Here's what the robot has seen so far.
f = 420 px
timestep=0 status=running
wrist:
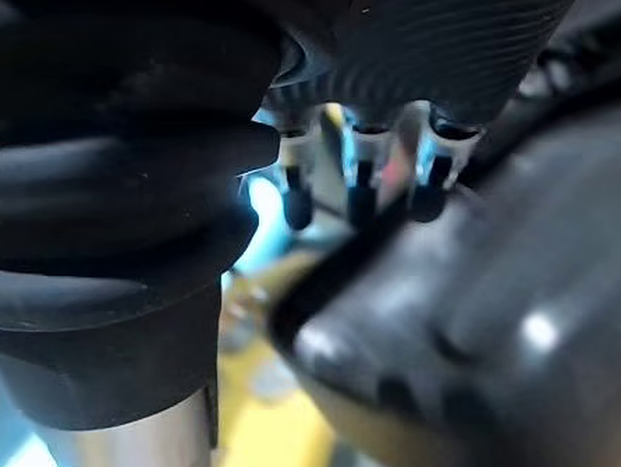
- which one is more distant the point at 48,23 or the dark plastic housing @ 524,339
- The dark plastic housing @ 524,339.
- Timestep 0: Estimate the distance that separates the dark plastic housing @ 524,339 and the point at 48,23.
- ~0.150 meters.
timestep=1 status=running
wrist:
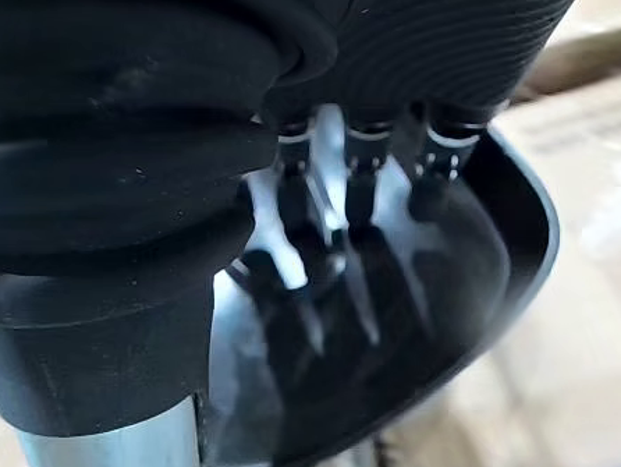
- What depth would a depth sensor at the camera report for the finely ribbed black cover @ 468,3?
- ~0.072 meters.
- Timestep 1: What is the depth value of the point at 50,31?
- ~0.040 meters.
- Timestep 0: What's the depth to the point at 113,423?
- ~0.063 meters.
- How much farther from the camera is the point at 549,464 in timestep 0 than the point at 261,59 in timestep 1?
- 0.065 meters.
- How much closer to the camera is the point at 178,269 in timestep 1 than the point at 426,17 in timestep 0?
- 0.020 meters.
